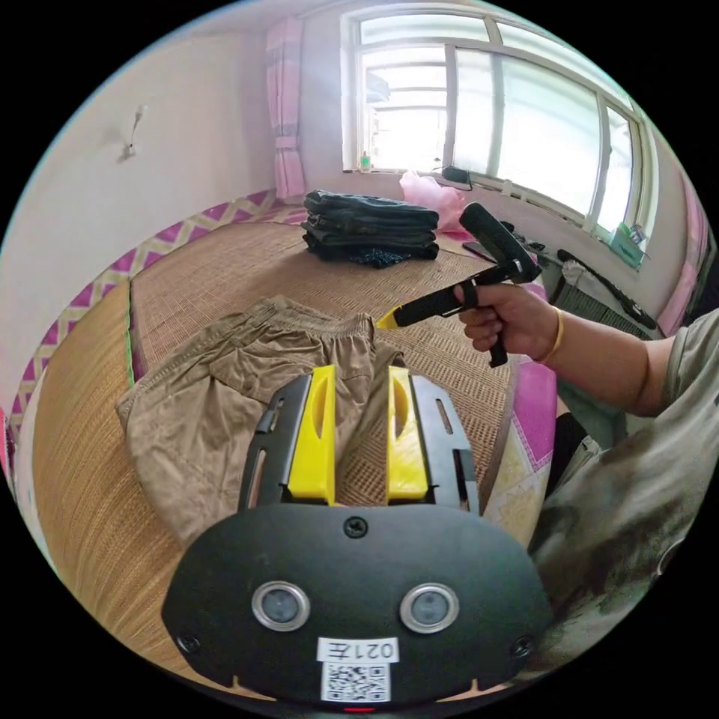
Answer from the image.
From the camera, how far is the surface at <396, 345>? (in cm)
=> Its depth is about 47.6 cm.
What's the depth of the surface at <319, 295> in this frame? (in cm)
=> About 61.2 cm from the camera.
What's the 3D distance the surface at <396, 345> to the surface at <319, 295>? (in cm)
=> About 29.8 cm, straight-line.
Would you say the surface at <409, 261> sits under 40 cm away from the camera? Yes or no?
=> No.
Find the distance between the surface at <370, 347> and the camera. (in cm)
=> 44.0 cm or so.
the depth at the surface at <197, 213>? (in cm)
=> 135.3 cm or so.
